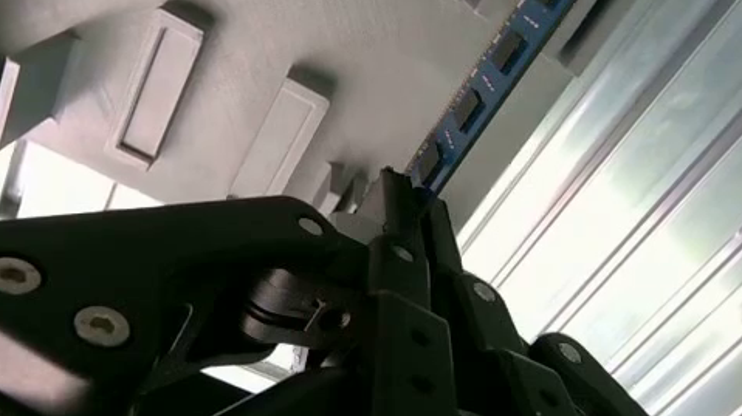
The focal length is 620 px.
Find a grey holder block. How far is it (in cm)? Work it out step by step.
Position in the image: (174, 37)
Edges: (132, 74), (181, 93)
Apparent size = √((181 - 132)² + (93 - 74)²) = 53 px
Real size ≈ 1.7 cm
Depth = focal length × real size / apparent size = 620 × 1.7 / 53 = 19.9 cm
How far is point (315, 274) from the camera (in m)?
0.108
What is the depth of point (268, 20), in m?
0.209
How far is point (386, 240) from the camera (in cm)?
12.2
